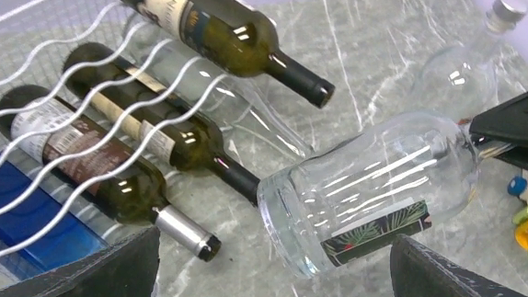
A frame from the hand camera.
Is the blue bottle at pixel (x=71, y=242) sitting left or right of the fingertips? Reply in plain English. I'd say left.
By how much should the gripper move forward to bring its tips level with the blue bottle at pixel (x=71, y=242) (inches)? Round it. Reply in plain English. It's 5 inches.
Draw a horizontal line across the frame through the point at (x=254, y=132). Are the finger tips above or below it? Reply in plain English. The finger tips appear below the point at (x=254, y=132) in the frame.
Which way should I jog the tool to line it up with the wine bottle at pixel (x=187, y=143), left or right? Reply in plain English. Looks like left.
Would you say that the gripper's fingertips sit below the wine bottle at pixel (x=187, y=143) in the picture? Yes.
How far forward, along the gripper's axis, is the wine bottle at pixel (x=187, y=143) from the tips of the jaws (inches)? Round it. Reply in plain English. Approximately 10 inches.
